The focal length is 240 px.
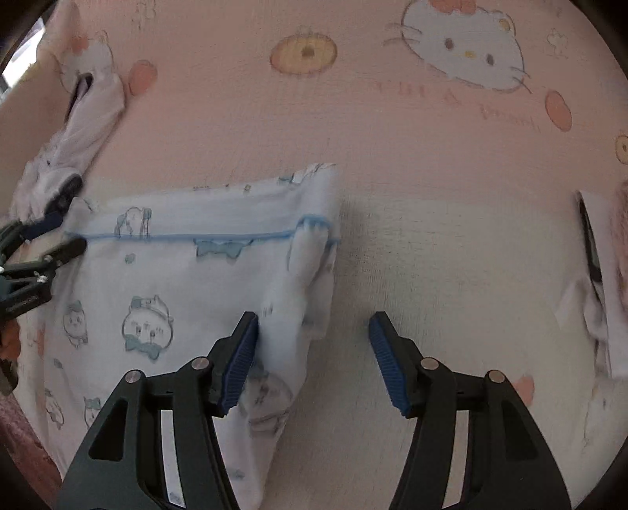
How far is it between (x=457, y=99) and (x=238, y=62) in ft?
0.884

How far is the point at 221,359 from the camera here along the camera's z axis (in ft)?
0.245

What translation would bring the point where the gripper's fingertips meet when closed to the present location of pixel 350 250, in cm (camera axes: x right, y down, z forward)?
(2.1, -4.2, 1.2)

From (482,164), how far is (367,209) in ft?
0.409

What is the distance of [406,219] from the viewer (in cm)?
14.6

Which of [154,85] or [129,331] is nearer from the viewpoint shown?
[129,331]

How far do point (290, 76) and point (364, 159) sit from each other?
15.0 cm

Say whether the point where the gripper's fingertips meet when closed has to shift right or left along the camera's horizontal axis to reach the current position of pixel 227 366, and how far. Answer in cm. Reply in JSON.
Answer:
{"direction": "left", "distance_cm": 3.0}

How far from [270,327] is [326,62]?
279 mm

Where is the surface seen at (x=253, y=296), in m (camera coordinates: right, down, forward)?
(-0.030, 0.018, 0.119)

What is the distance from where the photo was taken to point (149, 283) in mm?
128

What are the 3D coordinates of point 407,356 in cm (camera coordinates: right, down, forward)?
(3.5, 3.6, 8.0)

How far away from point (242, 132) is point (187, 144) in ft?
0.198

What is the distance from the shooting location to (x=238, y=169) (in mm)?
174

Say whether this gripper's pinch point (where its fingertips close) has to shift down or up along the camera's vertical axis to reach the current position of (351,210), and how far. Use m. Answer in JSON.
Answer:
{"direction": "up", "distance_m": 0.069}

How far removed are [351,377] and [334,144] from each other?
16.4cm

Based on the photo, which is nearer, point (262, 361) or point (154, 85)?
point (262, 361)

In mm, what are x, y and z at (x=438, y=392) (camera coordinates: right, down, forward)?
(39, 41, 60)

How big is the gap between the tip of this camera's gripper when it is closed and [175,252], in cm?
9.4

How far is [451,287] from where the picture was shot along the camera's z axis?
4.99 inches

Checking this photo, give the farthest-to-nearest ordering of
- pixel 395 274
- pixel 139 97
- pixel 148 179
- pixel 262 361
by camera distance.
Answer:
pixel 139 97 → pixel 148 179 → pixel 395 274 → pixel 262 361

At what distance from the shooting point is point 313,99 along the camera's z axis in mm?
198

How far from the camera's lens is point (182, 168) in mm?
184

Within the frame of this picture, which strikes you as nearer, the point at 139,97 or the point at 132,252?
the point at 132,252

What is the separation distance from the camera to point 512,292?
0.120 meters

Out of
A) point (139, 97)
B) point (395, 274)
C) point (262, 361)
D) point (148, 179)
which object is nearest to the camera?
point (262, 361)

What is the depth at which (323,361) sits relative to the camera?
0.119m
